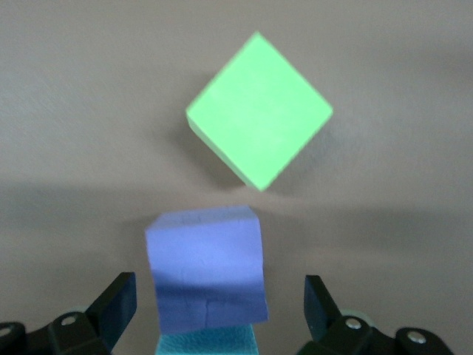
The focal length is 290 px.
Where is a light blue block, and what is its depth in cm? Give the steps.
Location: (208, 345)
Edge pixels: (159, 340), (256, 340)
Size in pixels = 256 - 159 = 97 px
Actual size: about 4.9 cm
Depth = focal length * actual size / size in pixels = 290 * 4.9 / 97 = 14.6 cm
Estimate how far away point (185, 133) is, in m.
0.208
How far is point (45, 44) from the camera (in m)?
0.197
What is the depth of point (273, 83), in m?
0.152
